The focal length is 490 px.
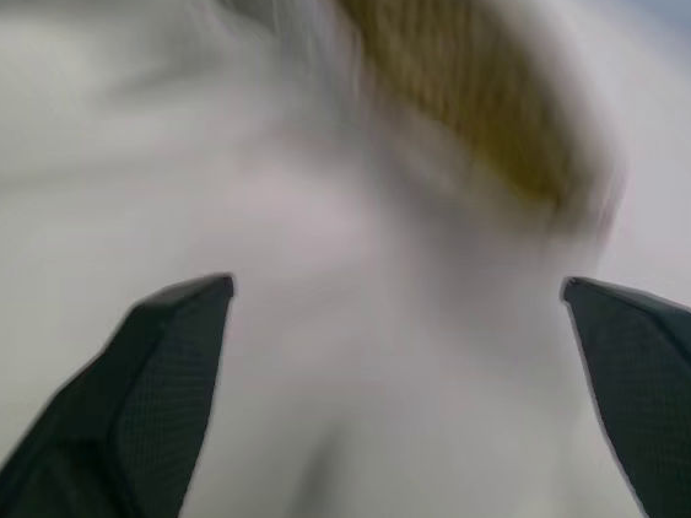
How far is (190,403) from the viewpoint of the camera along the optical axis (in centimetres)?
7.8

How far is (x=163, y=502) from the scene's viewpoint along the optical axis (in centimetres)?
6.8

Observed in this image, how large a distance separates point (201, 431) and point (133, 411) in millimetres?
25

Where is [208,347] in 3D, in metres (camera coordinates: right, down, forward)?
(-0.025, 0.016, 0.088)

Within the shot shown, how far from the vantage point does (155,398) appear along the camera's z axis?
0.066 m

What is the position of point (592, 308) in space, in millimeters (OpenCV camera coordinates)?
(47, 10, 92)

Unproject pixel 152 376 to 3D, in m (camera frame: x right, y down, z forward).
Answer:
(-0.026, 0.016, 0.066)

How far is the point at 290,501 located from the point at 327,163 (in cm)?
16.1

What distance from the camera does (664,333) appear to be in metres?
0.070

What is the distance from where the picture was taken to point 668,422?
68mm

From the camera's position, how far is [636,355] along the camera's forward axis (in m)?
0.076

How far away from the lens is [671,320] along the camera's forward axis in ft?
0.234

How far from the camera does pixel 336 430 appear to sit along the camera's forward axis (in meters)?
0.151

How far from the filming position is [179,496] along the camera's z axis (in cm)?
7.4
